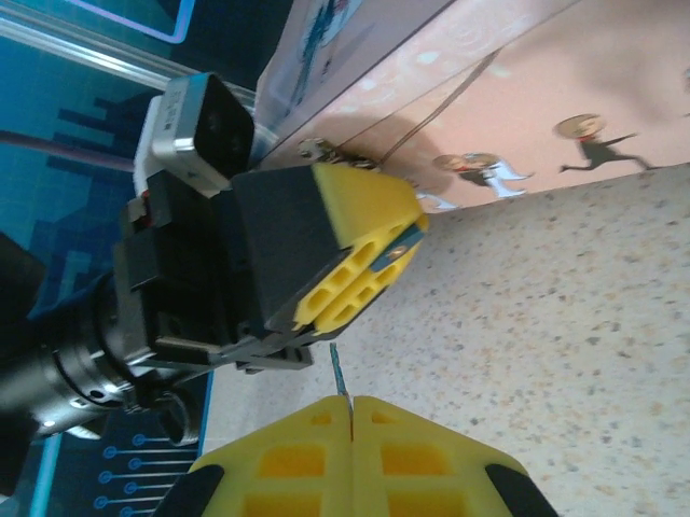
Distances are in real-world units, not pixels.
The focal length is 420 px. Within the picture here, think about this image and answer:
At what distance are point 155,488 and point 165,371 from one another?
26.01 inches

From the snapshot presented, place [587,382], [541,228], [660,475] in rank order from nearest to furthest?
[660,475] → [587,382] → [541,228]

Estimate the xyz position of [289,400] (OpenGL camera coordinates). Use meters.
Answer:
(-0.054, -0.129, -0.396)

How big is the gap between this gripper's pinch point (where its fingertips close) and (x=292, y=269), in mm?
61

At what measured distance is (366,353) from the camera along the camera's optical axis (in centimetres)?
29.6

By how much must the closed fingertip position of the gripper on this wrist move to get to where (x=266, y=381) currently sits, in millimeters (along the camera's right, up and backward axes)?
(-88, -95, -365)

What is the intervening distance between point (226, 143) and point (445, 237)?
129mm

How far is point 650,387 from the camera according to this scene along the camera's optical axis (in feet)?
0.46

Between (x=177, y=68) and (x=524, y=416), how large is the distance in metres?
0.82

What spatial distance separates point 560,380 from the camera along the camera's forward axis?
167 millimetres

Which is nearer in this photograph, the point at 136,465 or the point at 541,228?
the point at 541,228

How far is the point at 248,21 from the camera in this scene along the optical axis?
2.137 feet

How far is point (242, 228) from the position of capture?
15.5cm

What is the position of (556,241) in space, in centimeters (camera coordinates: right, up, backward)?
(9.0, 0.9, -18.0)

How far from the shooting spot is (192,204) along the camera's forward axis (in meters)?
0.16

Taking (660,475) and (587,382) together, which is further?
(587,382)

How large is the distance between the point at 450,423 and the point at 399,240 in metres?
0.11

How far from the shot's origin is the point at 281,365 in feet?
0.61

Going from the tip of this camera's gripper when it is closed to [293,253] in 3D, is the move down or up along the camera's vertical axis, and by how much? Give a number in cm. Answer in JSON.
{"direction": "up", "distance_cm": 3.8}

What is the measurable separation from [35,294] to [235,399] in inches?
16.55

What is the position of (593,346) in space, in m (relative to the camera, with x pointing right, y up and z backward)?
(0.093, -0.032, -0.158)

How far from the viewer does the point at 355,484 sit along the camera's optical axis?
6.0 centimetres

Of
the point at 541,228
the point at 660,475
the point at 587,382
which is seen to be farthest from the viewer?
the point at 541,228

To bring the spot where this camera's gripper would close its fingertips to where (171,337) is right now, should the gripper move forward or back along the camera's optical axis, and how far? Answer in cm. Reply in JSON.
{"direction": "forward", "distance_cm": 4.0}

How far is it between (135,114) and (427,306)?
2.378 ft

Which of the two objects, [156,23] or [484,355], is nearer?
[484,355]

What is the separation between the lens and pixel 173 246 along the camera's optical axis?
0.14 meters
